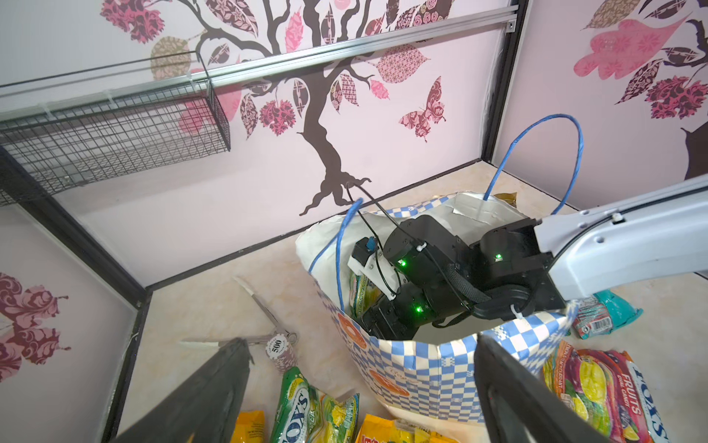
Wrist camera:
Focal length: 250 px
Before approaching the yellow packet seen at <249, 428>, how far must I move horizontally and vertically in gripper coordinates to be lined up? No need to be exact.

16 centimeters to the left / 34 centimeters down

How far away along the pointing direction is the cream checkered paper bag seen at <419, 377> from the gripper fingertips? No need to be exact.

8 centimeters

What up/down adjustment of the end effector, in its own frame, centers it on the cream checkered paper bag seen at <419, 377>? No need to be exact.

15 centimeters down

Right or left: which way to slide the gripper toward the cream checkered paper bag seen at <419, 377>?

Right

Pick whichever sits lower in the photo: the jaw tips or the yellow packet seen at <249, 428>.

The yellow packet seen at <249, 428>

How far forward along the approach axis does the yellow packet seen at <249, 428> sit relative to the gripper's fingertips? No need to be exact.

13 centimeters

